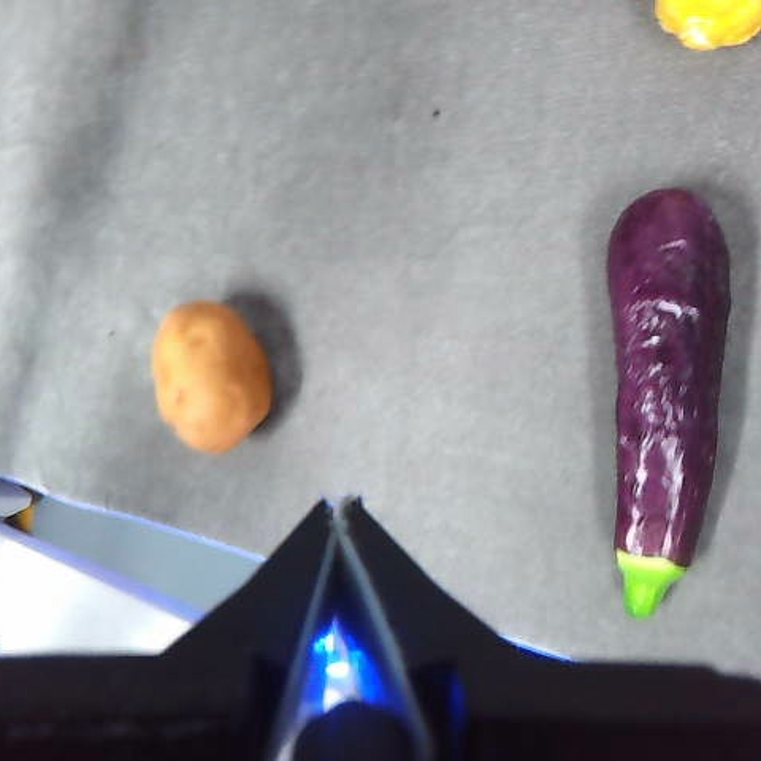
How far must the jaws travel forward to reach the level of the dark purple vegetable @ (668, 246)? About 151 millimetres, forward only.
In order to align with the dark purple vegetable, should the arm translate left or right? That's right.
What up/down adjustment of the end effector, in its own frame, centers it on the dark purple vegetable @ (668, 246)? It's 21 millimetres up.
